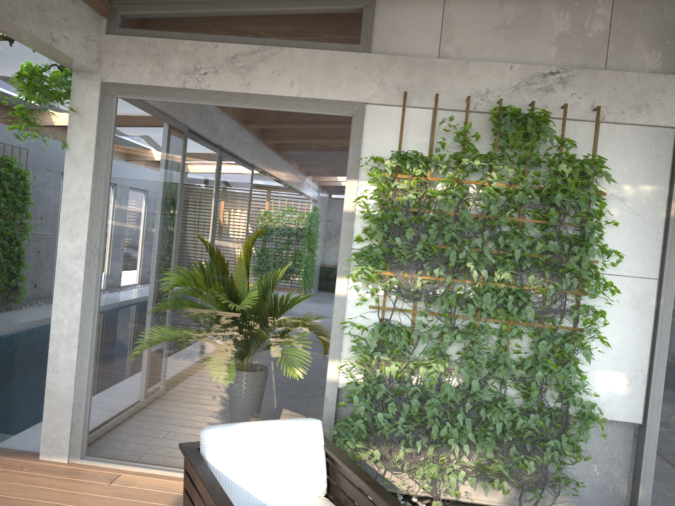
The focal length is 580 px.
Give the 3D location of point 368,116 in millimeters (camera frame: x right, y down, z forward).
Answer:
(208, -904, 3881)

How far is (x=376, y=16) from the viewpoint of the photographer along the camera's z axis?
387 centimetres

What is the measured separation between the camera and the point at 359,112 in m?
3.86

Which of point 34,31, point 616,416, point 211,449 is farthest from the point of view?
point 616,416

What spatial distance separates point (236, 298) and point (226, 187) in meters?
0.76

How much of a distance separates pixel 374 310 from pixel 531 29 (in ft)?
6.88

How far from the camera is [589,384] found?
3.69 metres

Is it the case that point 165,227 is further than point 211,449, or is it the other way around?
point 165,227

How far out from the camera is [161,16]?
158 inches

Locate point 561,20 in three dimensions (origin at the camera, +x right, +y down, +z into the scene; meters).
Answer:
(1.44, -1.50, 3.76)

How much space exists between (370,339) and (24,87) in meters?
2.74

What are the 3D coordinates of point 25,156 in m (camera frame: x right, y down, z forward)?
(-5.39, -1.67, 10.09)

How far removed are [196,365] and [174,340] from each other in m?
0.23

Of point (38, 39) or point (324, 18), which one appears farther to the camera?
point (324, 18)

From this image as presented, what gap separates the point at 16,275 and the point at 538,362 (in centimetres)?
912

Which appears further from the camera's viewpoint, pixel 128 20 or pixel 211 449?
pixel 128 20

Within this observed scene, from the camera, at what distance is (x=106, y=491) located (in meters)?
3.71

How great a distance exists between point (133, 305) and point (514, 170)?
2694 millimetres

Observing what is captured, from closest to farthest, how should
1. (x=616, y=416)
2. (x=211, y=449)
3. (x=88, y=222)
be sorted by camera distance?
(x=211, y=449), (x=616, y=416), (x=88, y=222)

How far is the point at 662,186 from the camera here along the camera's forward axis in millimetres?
3730

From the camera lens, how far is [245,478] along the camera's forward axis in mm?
2845

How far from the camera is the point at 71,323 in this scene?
4.05 m

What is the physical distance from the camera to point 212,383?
4027 millimetres
